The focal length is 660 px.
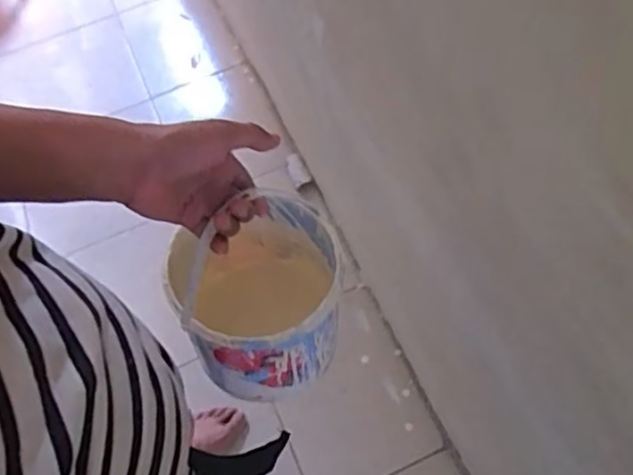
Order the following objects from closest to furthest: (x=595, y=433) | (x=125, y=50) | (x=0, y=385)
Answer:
(x=0, y=385) < (x=595, y=433) < (x=125, y=50)

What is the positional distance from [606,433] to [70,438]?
1.459ft

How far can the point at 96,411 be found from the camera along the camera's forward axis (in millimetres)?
338

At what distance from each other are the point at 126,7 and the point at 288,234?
1.83 meters

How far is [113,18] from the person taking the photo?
225.9 centimetres

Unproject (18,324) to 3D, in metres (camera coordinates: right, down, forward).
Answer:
(-0.151, 0.044, 0.340)

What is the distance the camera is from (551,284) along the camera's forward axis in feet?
1.78

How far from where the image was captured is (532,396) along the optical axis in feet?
2.27

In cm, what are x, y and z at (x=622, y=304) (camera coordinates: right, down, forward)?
(21.1, 4.7, 44.4)

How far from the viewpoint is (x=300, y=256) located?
0.83m

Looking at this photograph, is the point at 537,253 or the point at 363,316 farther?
the point at 363,316

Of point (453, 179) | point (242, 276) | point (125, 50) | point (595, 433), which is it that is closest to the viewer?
point (595, 433)

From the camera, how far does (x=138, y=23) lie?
7.588ft

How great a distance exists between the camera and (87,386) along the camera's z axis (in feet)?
1.12

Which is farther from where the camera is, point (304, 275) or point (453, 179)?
point (304, 275)

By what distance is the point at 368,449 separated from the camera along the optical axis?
1.28 meters

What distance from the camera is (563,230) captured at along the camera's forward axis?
1.547 ft

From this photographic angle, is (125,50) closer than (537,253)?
No

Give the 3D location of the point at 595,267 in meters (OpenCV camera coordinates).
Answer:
(0.194, 0.021, 0.448)

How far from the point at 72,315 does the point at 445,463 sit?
1.04 meters

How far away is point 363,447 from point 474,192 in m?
0.81

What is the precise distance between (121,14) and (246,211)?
1.99m

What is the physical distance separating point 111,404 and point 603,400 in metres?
0.41
